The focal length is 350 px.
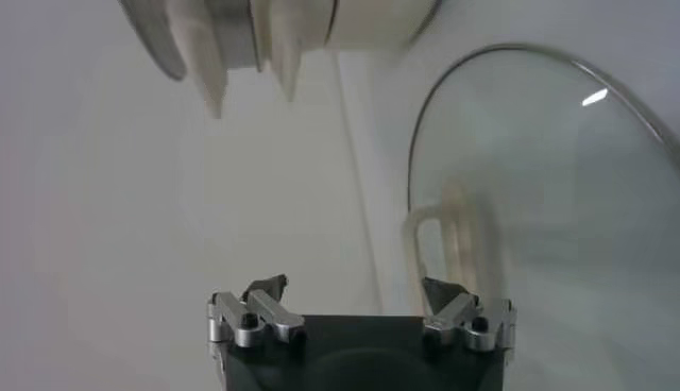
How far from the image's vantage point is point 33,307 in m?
0.528

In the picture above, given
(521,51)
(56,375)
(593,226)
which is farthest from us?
(56,375)

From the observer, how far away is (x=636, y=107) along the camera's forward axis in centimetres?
15.6

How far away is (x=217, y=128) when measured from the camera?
0.575m

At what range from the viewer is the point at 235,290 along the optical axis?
1.866 ft

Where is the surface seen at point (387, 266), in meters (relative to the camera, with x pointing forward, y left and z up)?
(0.540, -0.070, -0.107)

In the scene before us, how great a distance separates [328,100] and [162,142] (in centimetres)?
28.2

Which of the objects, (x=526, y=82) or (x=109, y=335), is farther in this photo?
(x=109, y=335)

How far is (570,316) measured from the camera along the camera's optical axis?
0.713 feet

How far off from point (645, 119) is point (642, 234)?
5.4cm

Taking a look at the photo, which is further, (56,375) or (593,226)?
(56,375)

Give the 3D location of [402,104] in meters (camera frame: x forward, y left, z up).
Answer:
(0.379, -0.066, 0.100)

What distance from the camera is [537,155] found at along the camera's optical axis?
217mm

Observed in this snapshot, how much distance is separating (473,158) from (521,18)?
0.105 metres

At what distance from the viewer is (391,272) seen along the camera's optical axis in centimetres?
52.9

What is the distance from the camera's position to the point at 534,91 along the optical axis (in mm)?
207

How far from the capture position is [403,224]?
445 millimetres

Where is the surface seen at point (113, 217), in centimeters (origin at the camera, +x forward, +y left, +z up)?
(54.8, 36.1, -3.2)

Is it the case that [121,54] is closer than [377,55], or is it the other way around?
[377,55]

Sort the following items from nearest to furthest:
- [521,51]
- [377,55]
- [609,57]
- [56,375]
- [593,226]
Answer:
[609,57]
[593,226]
[521,51]
[377,55]
[56,375]

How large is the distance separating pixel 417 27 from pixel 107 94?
509 millimetres

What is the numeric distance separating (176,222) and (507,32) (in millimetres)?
524

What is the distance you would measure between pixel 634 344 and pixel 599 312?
0.80 inches
